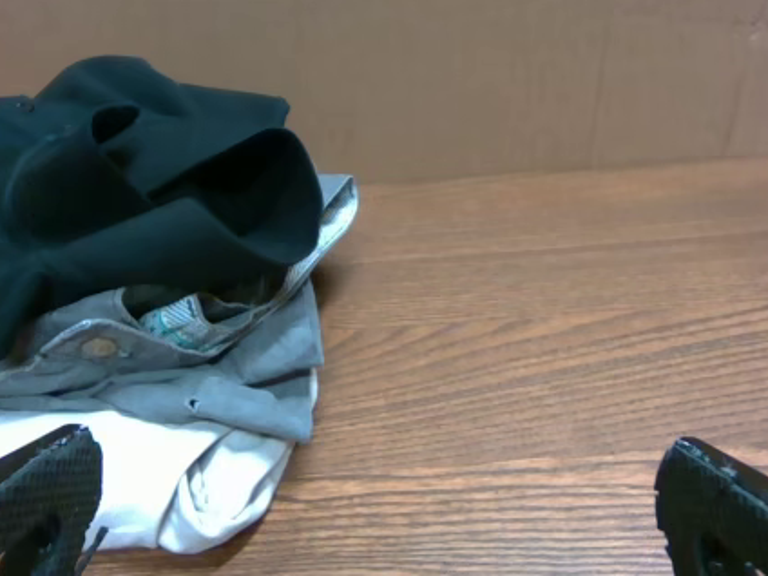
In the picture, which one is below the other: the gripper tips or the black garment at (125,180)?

The gripper tips appear below the black garment at (125,180) in the picture.

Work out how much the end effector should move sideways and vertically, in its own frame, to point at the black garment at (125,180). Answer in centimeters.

Aligning the claw with the black garment at (125,180) in the gripper's frame takes 12 cm to the left and 2 cm down.

